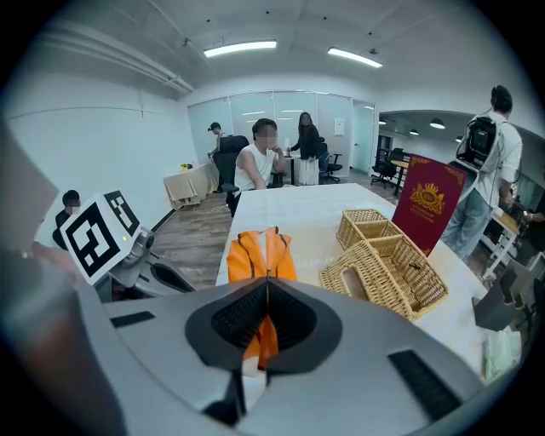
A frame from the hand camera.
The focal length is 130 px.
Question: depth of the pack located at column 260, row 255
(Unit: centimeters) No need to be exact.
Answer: 13

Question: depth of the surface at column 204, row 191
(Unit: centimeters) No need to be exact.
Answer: 283

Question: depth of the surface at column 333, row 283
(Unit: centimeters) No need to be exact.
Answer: 23

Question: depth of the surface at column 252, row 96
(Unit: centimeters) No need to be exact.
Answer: 247

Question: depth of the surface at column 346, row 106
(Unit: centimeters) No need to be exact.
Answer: 263

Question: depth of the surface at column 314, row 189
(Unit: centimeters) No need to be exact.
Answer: 75

